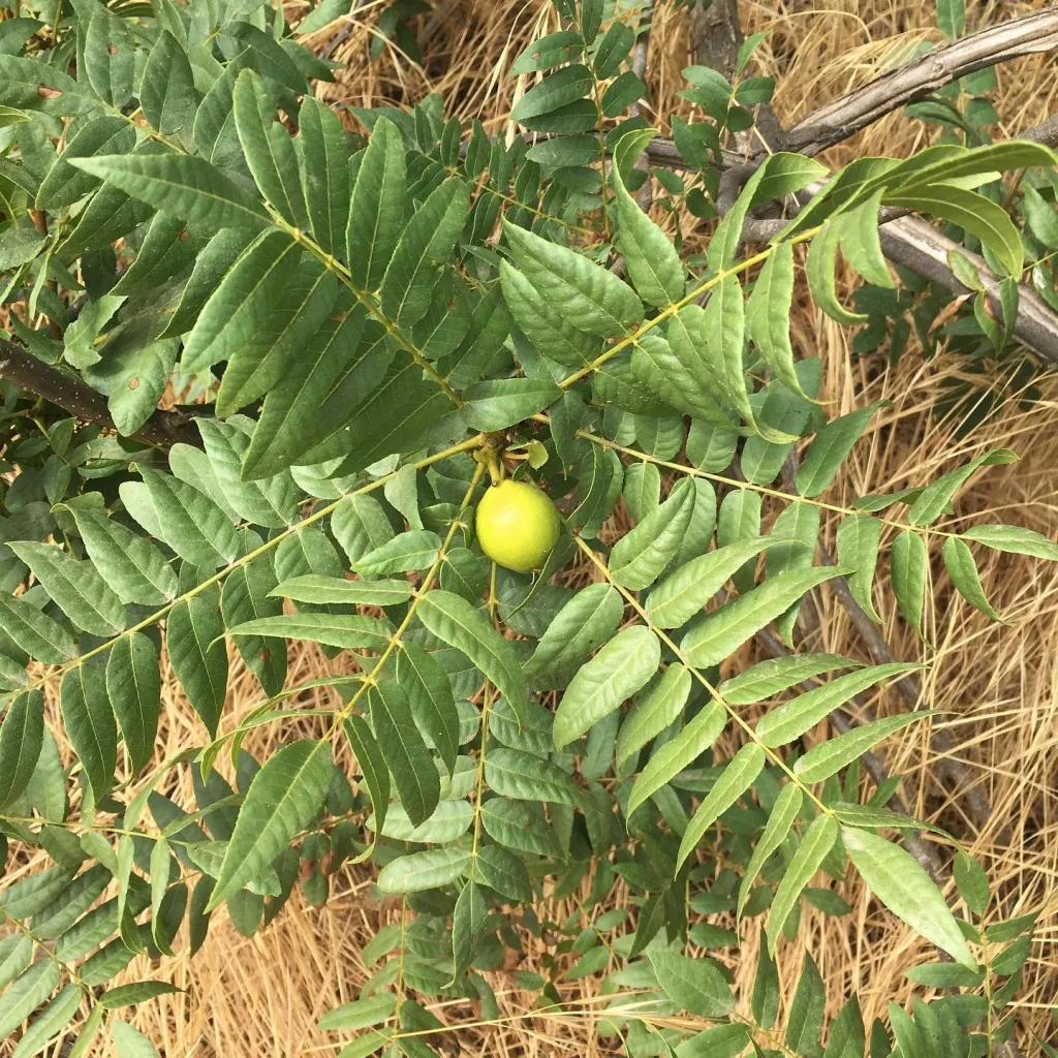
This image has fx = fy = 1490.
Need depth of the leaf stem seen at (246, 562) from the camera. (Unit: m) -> Close to 0.568 m.
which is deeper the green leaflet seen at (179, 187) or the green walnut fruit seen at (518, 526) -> The green walnut fruit, it's more distant.
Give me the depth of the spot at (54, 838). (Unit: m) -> Maybe 0.658 m.
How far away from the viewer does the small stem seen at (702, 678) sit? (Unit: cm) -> It's roughly 54.2 cm from the lens.
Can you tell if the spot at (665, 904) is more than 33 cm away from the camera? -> Yes.
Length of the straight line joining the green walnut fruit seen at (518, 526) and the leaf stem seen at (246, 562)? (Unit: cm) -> I get 10.5 cm.
